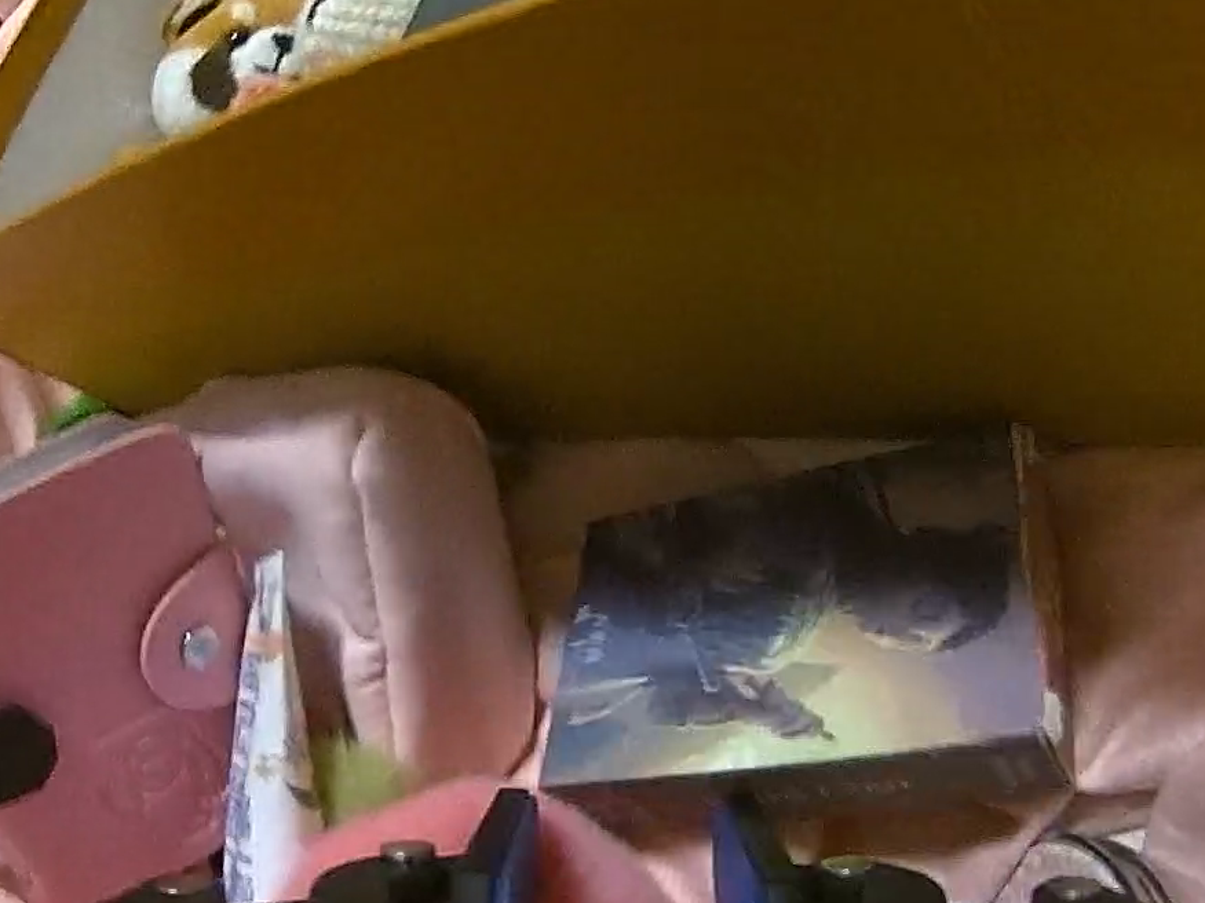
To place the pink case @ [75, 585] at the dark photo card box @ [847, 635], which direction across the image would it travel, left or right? right
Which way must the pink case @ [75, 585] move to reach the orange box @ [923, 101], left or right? right
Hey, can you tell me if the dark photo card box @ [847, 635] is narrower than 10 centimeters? yes
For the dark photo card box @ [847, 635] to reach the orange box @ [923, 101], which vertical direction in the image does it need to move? up
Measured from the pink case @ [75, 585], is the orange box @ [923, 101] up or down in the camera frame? up
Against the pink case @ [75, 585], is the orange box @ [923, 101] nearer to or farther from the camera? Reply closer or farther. closer
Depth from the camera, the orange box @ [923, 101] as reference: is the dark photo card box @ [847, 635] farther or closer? farther
